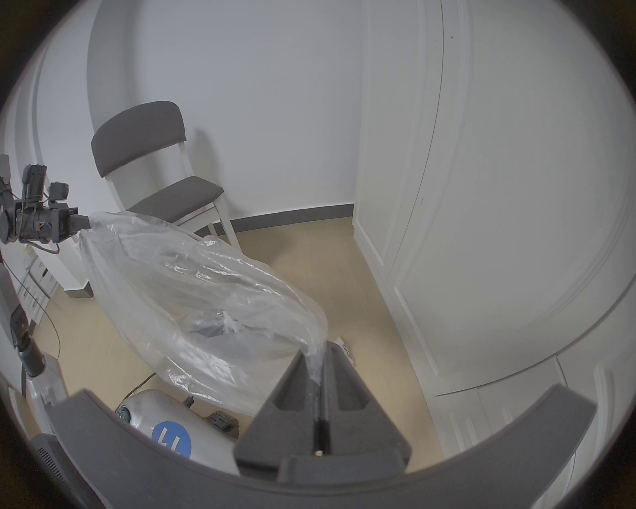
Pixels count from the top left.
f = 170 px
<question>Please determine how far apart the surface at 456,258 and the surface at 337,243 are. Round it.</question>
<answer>66 cm</answer>
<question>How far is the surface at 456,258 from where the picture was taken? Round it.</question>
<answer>27 cm</answer>
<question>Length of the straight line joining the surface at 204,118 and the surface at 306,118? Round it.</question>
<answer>48 cm</answer>
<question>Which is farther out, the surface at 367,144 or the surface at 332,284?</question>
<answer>The surface at 332,284</answer>
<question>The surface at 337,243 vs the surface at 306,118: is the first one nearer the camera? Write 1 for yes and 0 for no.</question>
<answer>0</answer>
